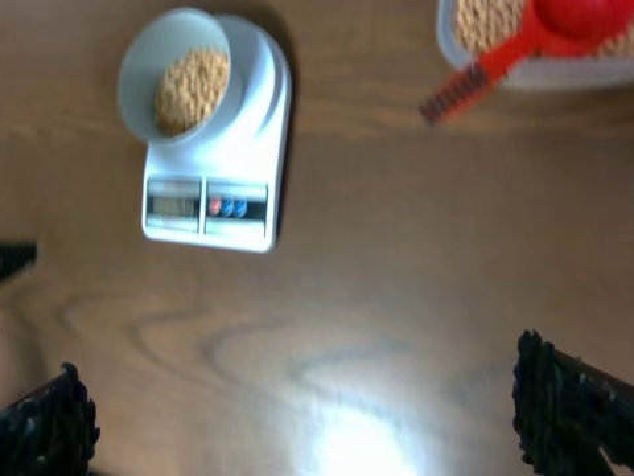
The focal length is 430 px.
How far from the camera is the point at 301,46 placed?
41.6cm

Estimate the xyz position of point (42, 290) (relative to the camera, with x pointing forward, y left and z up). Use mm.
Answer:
(502, 337, -64)

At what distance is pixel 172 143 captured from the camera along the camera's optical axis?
35.3cm

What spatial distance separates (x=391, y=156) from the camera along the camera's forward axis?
15.06 inches

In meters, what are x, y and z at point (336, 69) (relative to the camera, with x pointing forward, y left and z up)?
(0.404, -0.017, 0.158)

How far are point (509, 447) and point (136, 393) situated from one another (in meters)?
0.359

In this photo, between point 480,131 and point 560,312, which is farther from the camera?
point 480,131

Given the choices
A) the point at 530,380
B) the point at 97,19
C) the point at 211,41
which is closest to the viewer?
the point at 530,380

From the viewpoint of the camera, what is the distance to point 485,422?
345 millimetres

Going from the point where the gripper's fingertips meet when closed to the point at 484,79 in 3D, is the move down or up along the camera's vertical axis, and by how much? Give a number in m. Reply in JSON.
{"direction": "up", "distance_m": 0.138}

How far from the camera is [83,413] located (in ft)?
0.303

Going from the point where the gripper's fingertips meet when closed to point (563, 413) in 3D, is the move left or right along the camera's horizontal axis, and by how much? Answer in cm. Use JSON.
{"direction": "right", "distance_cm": 4.8}

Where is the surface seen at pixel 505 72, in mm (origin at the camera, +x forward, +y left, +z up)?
(287, -122, 108)

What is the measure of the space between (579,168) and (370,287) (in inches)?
7.29

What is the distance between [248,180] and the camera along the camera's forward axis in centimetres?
40.0

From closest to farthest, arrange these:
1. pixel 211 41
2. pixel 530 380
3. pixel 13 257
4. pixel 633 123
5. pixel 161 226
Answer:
pixel 530 380, pixel 13 257, pixel 633 123, pixel 211 41, pixel 161 226

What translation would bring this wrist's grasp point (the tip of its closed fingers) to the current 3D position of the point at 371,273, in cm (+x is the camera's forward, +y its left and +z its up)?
(28.6, -5.4, 0.4)

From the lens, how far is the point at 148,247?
0.456 m

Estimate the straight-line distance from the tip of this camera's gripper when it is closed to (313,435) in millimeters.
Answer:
325

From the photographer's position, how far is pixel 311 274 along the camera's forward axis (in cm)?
39.8

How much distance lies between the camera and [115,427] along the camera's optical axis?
1.493 ft

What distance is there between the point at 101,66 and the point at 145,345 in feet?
1.100

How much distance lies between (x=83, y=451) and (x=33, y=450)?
0.018 m

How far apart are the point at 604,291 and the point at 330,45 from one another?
30.7 centimetres

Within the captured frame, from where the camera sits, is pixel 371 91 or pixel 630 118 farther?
pixel 371 91

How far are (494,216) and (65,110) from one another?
50.3 cm

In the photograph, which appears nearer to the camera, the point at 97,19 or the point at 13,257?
the point at 13,257
